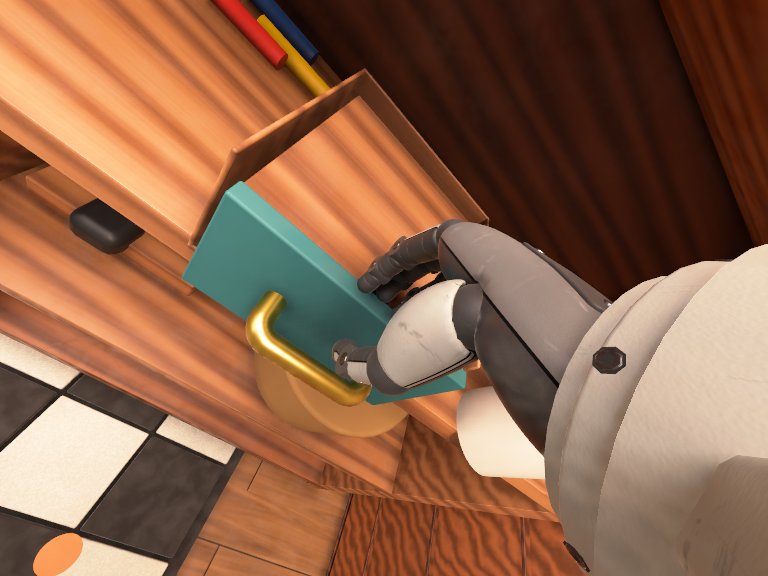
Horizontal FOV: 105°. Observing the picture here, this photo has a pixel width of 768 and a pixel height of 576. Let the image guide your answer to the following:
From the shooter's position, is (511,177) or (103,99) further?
(511,177)

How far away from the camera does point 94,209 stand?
46.7cm

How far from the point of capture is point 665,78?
379mm

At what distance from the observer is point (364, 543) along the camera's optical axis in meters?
0.903

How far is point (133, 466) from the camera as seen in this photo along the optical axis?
0.736 meters

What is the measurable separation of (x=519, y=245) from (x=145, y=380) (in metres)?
0.994

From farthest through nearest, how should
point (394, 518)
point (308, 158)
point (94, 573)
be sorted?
point (394, 518), point (94, 573), point (308, 158)

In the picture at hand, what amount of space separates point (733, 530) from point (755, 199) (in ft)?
1.966

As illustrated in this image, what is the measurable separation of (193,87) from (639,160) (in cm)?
59.7

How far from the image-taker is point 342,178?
0.212m

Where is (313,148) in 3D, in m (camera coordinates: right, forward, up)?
(-0.049, 0.203, 0.096)

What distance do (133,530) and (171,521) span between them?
75mm

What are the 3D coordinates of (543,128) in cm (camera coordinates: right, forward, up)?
(24.6, 45.3, 24.6)

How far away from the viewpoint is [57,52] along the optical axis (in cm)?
21.6

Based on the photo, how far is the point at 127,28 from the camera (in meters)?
0.261

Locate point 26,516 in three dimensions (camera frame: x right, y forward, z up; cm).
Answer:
(-75.2, 61.7, -48.0)

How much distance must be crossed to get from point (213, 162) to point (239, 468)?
968 millimetres

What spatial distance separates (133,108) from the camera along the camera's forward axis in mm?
237

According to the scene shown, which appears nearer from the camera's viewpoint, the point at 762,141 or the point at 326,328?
the point at 326,328

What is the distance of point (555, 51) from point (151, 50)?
46.7 cm

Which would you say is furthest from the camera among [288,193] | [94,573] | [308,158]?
[94,573]

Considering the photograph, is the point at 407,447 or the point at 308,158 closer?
the point at 308,158

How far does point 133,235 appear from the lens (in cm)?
49.9
